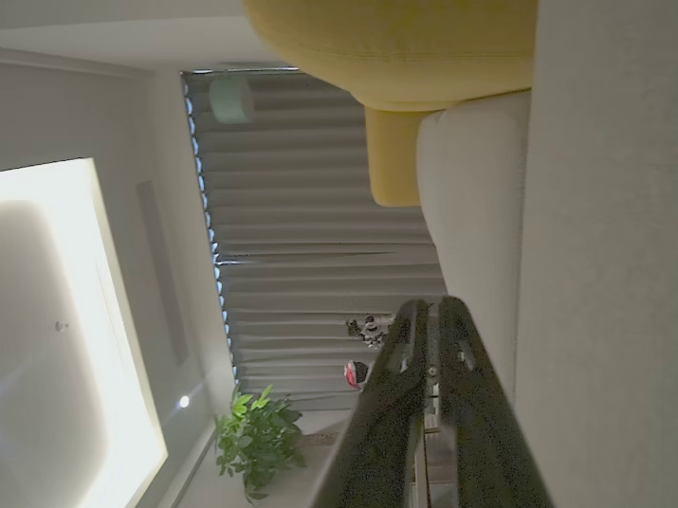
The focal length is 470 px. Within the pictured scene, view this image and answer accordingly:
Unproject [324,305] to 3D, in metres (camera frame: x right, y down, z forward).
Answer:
(-0.117, 0.457, 4.190)

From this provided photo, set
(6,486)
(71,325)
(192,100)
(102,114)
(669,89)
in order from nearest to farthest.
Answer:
(669,89)
(6,486)
(71,325)
(102,114)
(192,100)

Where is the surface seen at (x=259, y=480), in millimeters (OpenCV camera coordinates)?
(-585, 1689, 3551)

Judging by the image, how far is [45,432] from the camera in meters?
2.741

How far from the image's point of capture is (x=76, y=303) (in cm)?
304.0

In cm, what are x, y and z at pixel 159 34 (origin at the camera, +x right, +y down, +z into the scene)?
(-74.2, -92.4, 216.7)

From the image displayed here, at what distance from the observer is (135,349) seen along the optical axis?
345.8cm

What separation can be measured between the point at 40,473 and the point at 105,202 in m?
1.651

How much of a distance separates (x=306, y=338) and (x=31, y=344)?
6.871 ft

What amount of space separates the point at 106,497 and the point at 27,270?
5.015 ft

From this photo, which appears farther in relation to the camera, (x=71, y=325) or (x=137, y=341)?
(x=137, y=341)

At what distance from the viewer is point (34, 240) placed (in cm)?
275.3

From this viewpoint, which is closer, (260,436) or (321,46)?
(321,46)

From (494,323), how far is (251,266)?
3630mm

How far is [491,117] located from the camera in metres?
0.711

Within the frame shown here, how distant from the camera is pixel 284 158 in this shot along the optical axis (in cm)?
388.5

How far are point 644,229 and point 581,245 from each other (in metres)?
0.068

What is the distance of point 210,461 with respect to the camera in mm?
4020

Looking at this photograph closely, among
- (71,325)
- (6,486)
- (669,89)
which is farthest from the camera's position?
(71,325)

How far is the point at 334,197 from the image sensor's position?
3.908 meters

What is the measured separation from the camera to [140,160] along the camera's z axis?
3792 mm

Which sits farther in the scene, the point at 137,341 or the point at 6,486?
the point at 137,341

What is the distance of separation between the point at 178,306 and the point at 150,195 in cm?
95.8
